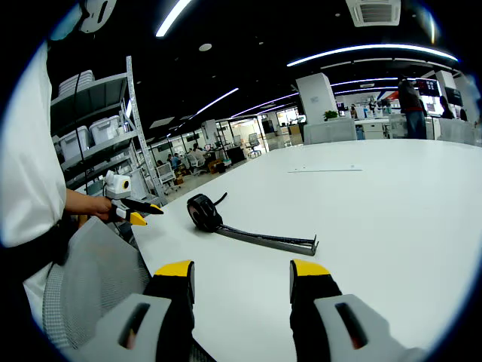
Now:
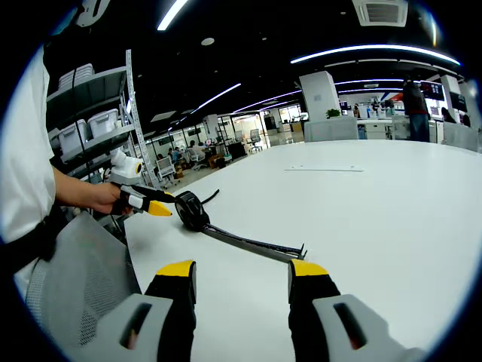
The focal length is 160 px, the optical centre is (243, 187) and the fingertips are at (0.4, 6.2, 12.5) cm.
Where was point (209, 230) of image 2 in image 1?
[223, 230]
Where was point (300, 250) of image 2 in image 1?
[314, 240]
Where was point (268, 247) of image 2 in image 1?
[283, 241]
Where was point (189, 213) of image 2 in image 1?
[203, 214]
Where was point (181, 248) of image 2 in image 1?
[195, 248]
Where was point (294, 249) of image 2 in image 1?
[307, 240]
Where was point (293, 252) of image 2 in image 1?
[307, 243]
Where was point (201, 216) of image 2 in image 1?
[214, 217]
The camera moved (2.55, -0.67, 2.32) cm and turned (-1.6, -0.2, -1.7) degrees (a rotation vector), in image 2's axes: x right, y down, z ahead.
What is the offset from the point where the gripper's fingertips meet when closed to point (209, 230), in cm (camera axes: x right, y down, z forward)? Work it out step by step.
Match in image 1: (223, 230)
Lens distortion: small
Corrected for the turn = (223, 230) rotated by (1.6, 0.2, 1.7) degrees = (223, 225)
Parallax in x = 223 - 209 = 14 px
Pixels from centre = 223 - 243 = -20 px
Depth = (focal length * move right - pixels from centre * move ahead) / parallax = (160 * 2.55 - (-20) * 2.32) / 14 = (408 - (-46.4)) / 14 = 454.4 / 14 = 32.5 cm
Right of the camera: about -7.1 cm
Down from the camera: about 9.1 cm
Offset = (right, down, depth) - fingertips = (-7.1, 9.1, 32.5) - (0.4, 6.2, 12.5) = (-7.5, 2.9, 20.0) cm
Would closing now pinch that exact spot? no
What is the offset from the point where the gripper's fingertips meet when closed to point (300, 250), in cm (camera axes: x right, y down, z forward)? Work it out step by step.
Match in image 1: (314, 240)
Lens distortion: too large to triangulate
Depth by eye: about 18.9 cm
Right of the camera: about 7.5 cm
Down from the camera: about 8.2 cm
Offset = (right, down, depth) - fingertips = (7.5, 8.2, 18.9) - (0.4, 6.2, 12.5) = (7.1, 2.0, 6.4) cm
Would closing now pinch that exact spot? no
